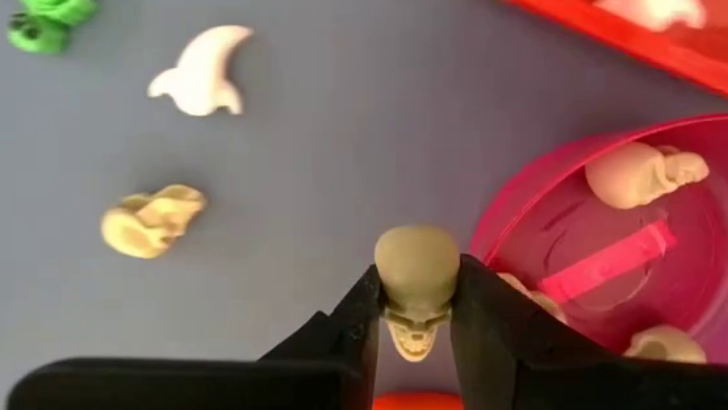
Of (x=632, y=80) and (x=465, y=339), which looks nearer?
(x=465, y=339)

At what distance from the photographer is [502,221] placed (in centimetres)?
13.9

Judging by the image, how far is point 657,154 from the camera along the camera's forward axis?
5.18 inches

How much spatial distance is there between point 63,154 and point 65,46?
0.121 feet

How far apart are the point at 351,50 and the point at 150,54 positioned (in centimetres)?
6.6

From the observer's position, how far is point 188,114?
0.466ft

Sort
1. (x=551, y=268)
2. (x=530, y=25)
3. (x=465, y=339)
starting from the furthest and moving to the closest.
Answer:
(x=551, y=268)
(x=530, y=25)
(x=465, y=339)

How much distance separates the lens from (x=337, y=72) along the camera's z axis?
0.137m

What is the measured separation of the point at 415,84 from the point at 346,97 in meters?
0.023

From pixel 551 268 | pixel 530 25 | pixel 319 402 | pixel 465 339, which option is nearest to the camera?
pixel 319 402

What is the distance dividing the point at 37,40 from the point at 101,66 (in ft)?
0.058

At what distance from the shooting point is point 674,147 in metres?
0.135

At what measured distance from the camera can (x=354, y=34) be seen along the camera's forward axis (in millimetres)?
133

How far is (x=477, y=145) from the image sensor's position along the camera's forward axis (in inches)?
5.62

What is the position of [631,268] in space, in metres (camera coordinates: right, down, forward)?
(0.095, 0.023, 0.152)

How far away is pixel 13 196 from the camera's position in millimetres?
153

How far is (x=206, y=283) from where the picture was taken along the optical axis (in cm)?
16.1

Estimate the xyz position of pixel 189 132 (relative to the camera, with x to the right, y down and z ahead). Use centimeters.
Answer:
(-6.0, -2.5, 14.4)

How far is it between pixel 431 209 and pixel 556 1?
0.083 meters

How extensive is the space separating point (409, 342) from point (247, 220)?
79 mm

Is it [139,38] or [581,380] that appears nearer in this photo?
[581,380]

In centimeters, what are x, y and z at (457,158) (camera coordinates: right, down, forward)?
(3.2, -1.6, 14.4)

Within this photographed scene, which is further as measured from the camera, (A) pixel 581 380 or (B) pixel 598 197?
(B) pixel 598 197
